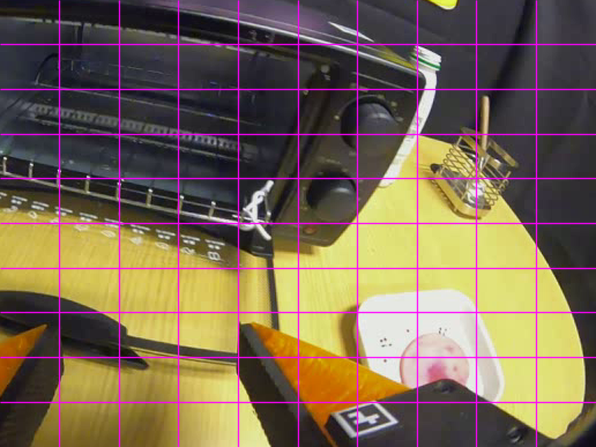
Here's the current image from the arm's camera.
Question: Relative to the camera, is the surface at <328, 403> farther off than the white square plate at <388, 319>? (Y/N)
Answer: N

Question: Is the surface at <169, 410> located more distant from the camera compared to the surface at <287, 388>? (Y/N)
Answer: Y

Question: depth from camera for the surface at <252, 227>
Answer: About 282 mm

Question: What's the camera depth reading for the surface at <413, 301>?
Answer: About 337 mm

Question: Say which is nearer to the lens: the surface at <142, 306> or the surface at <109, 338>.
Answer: The surface at <109, 338>

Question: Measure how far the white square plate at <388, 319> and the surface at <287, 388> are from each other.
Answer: About 225 mm

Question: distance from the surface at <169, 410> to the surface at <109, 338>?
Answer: About 65 mm

